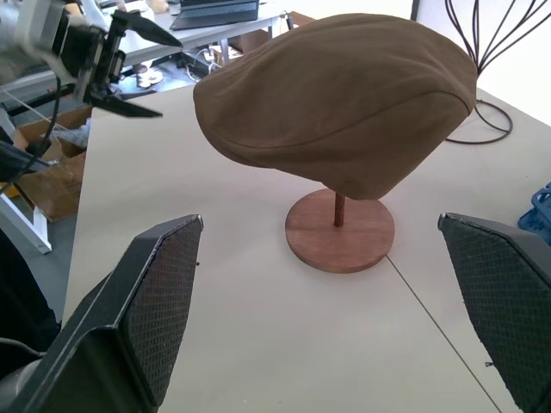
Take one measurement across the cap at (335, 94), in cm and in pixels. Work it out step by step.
True span ≈ 20.4 cm
Edge pixels: (232, 62), (452, 132)
Apparent span = √((452 - 232)² + (132 - 62)²) = 231 px
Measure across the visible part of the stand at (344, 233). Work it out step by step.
True span ≈ 14.0 cm
Edge pixels: (286, 220), (391, 245)
Apparent span = √((391 - 286)² + (245 - 220)²) = 108 px
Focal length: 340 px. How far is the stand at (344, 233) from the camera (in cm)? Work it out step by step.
Depth = focal length × true span / apparent span = 340 × 14.0 / 108 = 44.1 cm
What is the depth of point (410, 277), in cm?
40.1
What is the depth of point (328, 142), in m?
0.265
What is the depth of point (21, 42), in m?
0.328
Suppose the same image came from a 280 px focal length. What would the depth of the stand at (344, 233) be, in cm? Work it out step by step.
Depth = focal length × true span / apparent span = 280 × 14.0 / 108 = 36.3 cm
